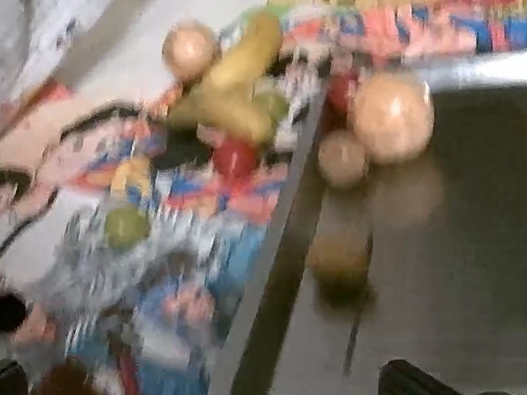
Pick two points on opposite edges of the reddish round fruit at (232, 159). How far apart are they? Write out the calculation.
Actual span ≈ 2.9 cm
Opposite edges: (213, 155), (257, 164)
Span in pixels = √((257 - 213)² + (164 - 155)²) = 45 px
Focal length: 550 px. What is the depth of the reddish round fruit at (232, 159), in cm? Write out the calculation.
Distance = focal length × actual span / span in pixels = 550 × 2.9 / 45 = 35.4 cm
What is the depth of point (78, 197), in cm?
39.0
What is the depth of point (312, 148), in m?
0.335
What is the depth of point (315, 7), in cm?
53.1
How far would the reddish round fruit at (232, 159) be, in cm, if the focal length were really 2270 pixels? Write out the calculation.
Distance = focal length × actual span / span in pixels = 2270 × 2.9 / 45 = 146.3 cm
